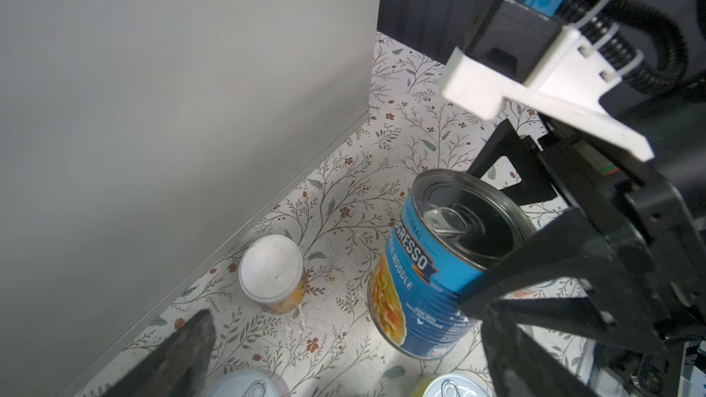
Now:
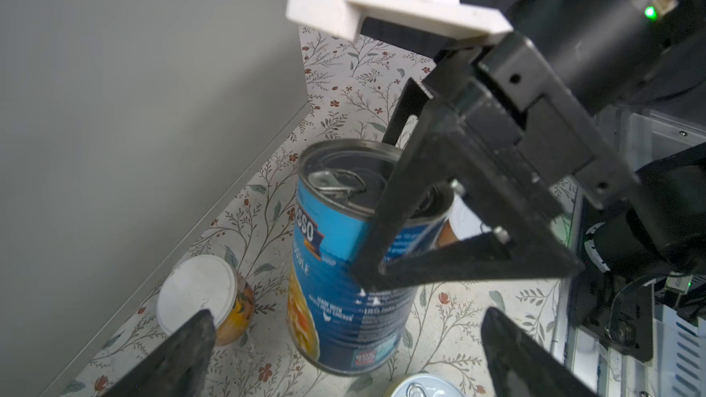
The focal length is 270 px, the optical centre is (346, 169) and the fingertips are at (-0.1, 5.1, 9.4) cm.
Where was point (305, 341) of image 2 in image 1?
[391, 330]
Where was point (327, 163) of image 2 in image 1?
[428, 195]
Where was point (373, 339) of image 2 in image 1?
[450, 341]
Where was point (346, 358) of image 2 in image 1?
[425, 349]
